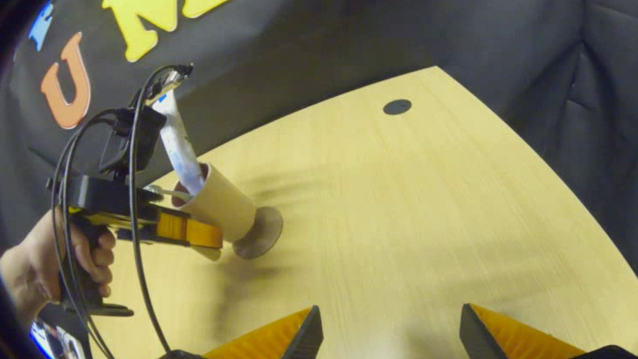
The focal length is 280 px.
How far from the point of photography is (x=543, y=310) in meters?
0.175

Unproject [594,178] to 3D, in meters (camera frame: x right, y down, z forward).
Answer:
(0.767, -0.015, 0.500)

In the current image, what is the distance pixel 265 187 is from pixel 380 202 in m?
0.216

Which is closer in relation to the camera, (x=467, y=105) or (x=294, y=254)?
(x=294, y=254)

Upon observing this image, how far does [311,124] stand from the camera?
0.576 meters

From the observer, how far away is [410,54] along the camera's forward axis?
1.749 feet

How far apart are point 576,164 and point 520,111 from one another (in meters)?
0.277

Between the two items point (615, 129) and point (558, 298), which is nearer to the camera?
point (558, 298)

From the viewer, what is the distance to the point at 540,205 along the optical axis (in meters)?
0.253

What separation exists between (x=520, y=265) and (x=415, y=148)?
255mm

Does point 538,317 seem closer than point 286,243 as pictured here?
Yes

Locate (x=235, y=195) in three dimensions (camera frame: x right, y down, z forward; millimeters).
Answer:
(-112, 22, 360)

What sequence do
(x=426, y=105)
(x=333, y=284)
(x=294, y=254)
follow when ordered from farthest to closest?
1. (x=426, y=105)
2. (x=294, y=254)
3. (x=333, y=284)

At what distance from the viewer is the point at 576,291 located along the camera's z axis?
0.165 m

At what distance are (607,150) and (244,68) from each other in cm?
92.6

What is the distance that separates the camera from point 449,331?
21.1 cm

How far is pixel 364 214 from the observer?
35.8 centimetres

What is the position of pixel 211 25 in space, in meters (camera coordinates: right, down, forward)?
(-0.254, -0.361, 0.474)

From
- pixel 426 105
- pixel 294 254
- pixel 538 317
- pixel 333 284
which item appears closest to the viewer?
pixel 538 317

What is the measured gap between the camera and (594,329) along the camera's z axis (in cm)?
12.6

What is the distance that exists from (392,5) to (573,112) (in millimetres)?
564

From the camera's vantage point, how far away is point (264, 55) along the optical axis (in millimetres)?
532

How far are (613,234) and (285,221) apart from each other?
92.0cm
